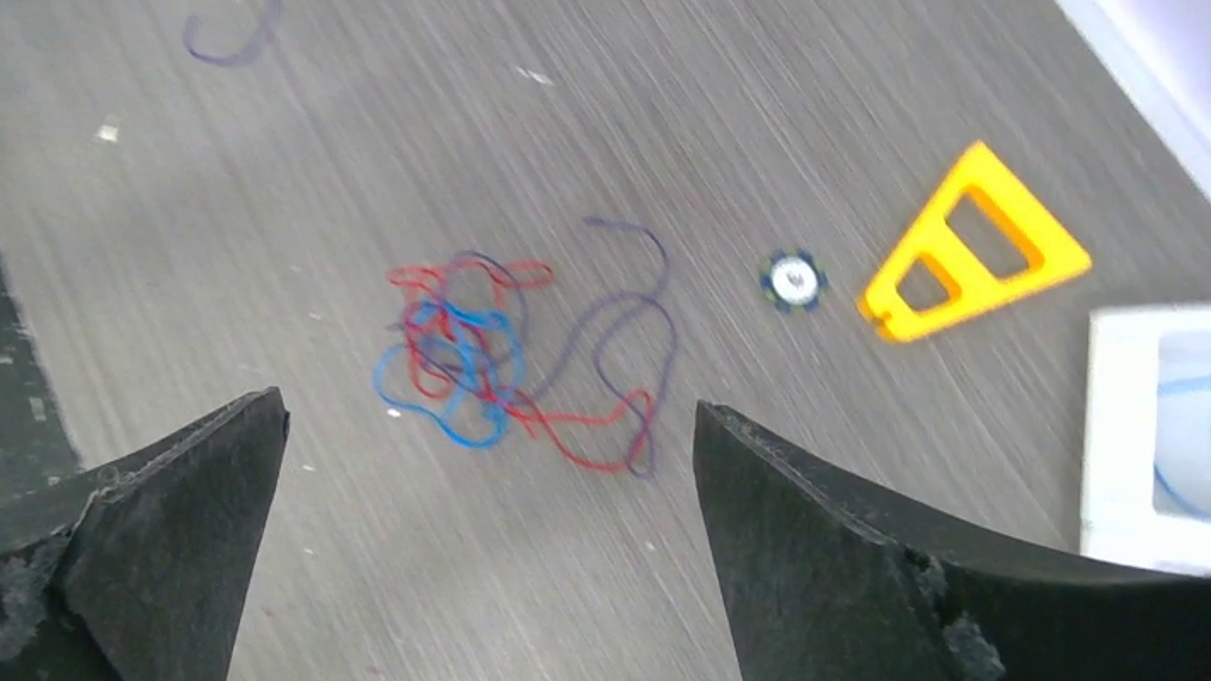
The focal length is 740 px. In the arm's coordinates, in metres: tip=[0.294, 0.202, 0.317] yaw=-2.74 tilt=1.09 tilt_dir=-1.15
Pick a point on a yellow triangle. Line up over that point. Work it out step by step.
Yellow triangle: pixel (985, 183)
Where the gripper would land: (510, 462)
Gap right in the image ≈ 0.293 m
Gap up in the image ≈ 0.169 m
Image right, in the arm's axes = (cos(yaw), sin(yaw)) = (cos(-2.74), sin(-2.74)) = (-0.920, -0.391)
Image up, in the arm's axes = (-sin(yaw), cos(yaw)) = (0.391, -0.920)
Move = gap right · image right + gap up · image up = 0.293 · (-0.920, -0.391) + 0.169 · (0.391, -0.920) = (-0.203, -0.270) m
New position = tip + move = (0.294, 0.202) + (-0.203, -0.270) = (0.091, -0.068) m
Distance to move = √((-0.203)² + (-0.270)²) = 0.338 m
Already lined up (within 0.02 m)? 0.338 ≥ 0.02, so no
